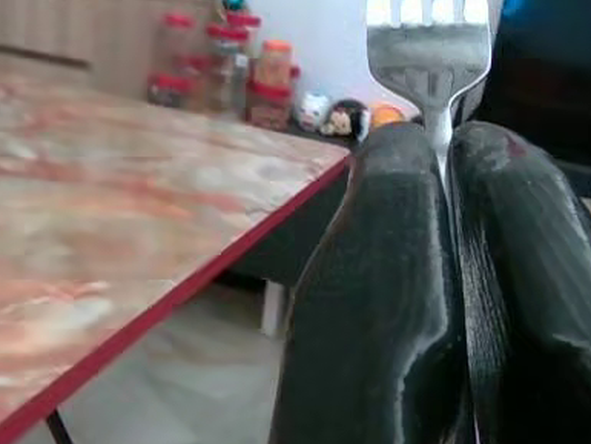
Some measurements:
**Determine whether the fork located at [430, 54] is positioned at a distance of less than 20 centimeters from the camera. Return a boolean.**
true

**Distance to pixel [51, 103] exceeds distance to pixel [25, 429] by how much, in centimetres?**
60.8 centimeters

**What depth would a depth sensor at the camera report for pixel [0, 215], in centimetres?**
49.2 centimeters

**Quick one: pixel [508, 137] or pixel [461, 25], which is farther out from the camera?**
pixel [461, 25]

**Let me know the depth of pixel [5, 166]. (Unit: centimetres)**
60.6 centimeters

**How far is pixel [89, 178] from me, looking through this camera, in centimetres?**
60.7 centimeters

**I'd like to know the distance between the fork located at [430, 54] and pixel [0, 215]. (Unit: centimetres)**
45.8 centimeters

